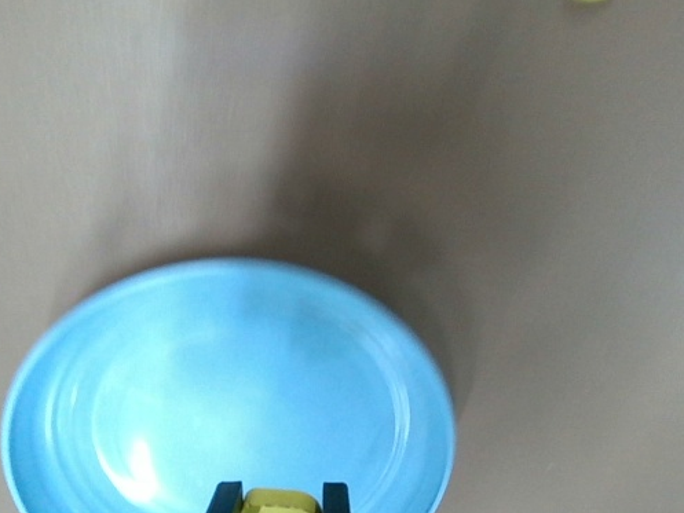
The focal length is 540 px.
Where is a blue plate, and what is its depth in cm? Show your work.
Pixel: (204, 373)
Endpoints: (1, 431), (446, 389)
Span in pixels = sqrt((446 - 1)^2 + (431 - 389)^2) = 447 px
Actual span ≈ 18.4 cm
Depth = focal length * actual span / span in pixels = 540 * 18.4 / 447 = 22.2 cm
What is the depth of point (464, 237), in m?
0.226
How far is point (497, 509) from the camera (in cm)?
29.4
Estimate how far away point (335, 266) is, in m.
0.227
